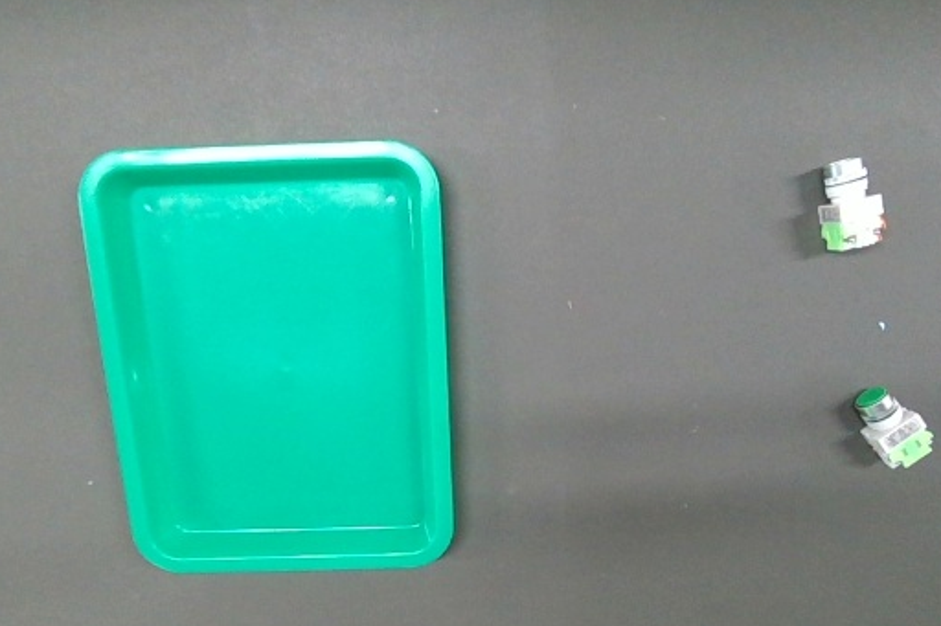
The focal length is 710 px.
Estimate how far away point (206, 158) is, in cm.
51.2
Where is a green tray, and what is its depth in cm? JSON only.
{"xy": [267, 278], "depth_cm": 55.6}
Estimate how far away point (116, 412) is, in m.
0.554
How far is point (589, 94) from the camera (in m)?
0.521
